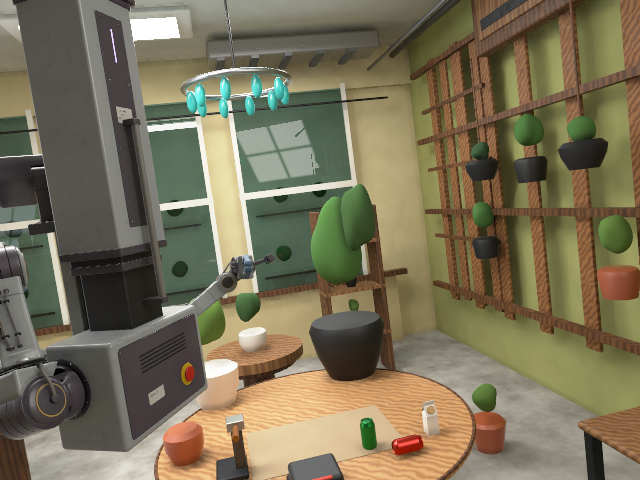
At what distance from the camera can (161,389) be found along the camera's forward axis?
3.327 feet

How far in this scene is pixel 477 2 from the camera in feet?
12.428

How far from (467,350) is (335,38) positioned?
3.435 meters

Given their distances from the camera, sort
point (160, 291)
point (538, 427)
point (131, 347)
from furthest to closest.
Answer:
point (538, 427) > point (160, 291) > point (131, 347)

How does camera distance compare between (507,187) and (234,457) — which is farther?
(507,187)

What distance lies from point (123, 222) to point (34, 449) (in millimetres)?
4189

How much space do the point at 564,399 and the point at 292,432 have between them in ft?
8.692

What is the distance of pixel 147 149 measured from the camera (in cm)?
105.7

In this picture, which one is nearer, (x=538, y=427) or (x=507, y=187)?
(x=538, y=427)

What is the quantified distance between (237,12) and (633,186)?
10.606ft

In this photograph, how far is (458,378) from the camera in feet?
14.697

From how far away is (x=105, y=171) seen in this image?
3.070ft

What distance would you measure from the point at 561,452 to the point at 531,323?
1.216m

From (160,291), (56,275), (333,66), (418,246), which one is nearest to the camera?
(160,291)

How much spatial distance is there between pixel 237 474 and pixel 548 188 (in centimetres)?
299.2

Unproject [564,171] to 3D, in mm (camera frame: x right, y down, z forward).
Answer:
(1718, -481, 3475)

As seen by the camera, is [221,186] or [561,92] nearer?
[561,92]

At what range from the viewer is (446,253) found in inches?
202.43

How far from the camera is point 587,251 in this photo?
10.464 feet

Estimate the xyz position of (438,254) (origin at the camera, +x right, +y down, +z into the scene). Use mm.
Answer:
(1362, 167, 5686)

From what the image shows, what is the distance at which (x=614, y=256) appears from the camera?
3.145 m

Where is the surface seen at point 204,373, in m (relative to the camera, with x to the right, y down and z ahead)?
(-0.274, 0.317, 1.174)

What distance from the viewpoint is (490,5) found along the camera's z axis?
3.633 metres
